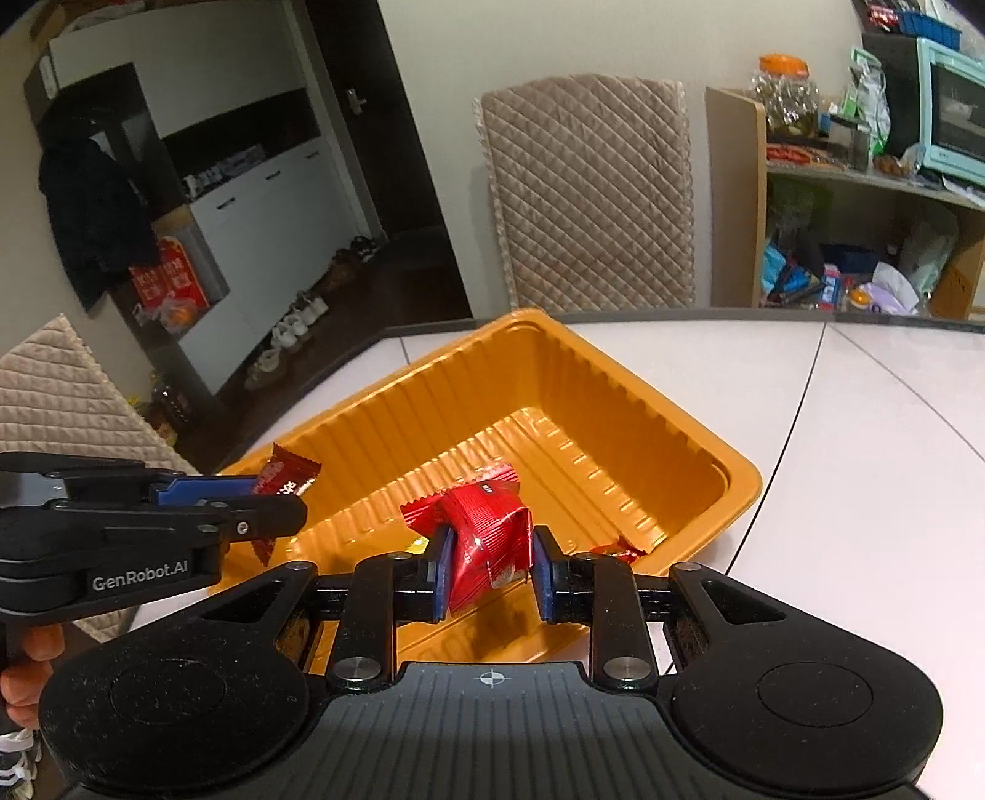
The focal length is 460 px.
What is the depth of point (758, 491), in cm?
18.4
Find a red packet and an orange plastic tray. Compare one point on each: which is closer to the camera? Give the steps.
Red packet: at (487, 512), depth ~ 13.4 cm
Orange plastic tray: at (610, 462), depth ~ 28.4 cm
Compare the depths: 13.4 < 28.4
Closer to the camera: red packet
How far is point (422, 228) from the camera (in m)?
2.843
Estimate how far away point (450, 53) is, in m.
0.861
